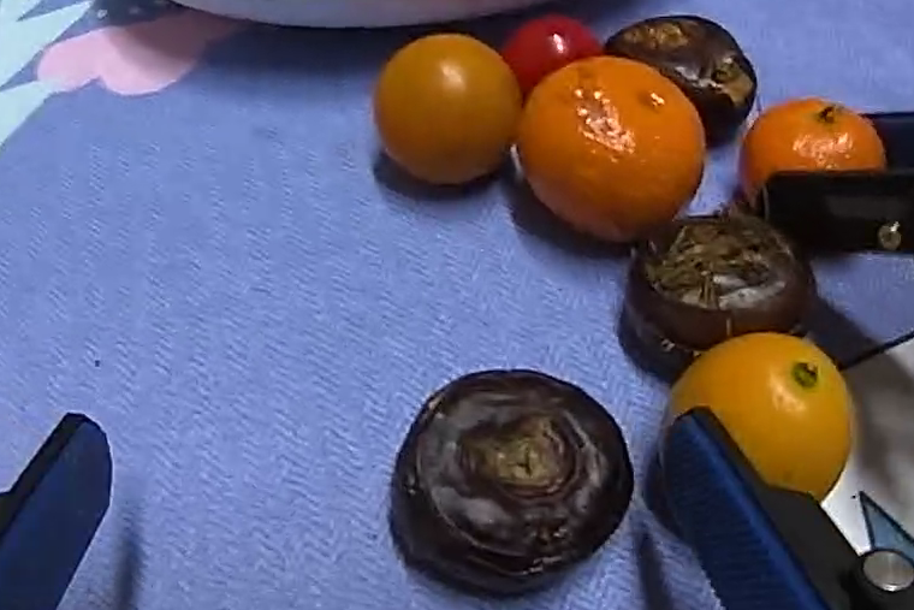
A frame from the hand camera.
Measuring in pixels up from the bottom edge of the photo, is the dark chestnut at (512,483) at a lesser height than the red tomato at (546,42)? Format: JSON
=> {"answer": "yes"}
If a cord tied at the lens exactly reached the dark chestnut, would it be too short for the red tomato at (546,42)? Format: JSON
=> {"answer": "yes"}
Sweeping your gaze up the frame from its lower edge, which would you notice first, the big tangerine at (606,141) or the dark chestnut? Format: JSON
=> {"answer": "the dark chestnut"}
